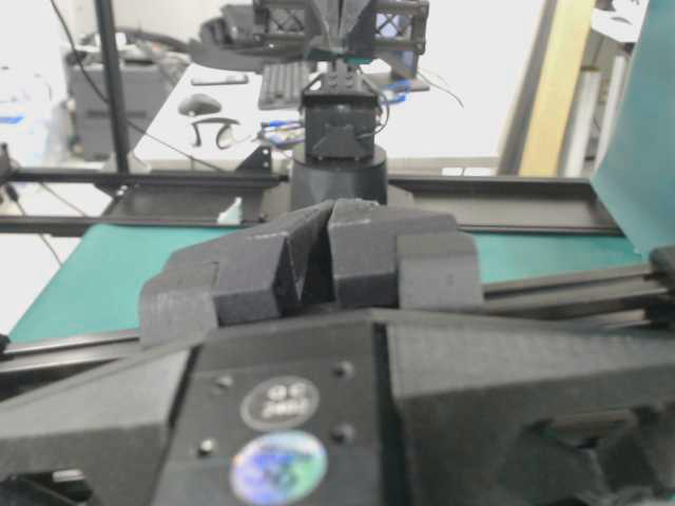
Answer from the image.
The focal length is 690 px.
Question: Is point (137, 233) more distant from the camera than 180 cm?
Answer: Nope.

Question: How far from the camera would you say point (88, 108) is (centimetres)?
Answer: I'd estimate 219.9 cm.

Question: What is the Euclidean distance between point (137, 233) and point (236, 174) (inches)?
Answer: Roughly 7.9 in.

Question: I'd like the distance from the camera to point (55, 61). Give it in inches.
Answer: Around 90.4 in.

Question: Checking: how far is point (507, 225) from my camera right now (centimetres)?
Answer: 82.0 cm, roughly.

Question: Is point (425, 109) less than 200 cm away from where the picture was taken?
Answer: Yep.

